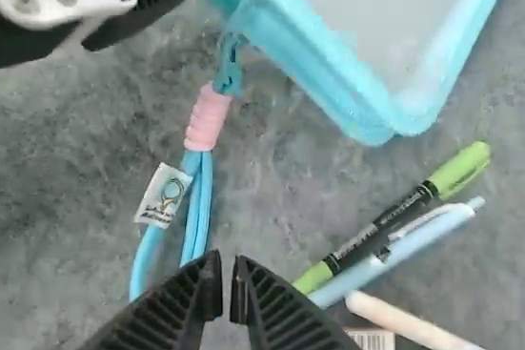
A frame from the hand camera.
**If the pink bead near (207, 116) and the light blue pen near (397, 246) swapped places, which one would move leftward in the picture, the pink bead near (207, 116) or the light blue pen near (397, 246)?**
the light blue pen

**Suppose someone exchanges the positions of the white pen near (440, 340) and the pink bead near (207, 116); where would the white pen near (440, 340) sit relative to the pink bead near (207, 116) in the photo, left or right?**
left

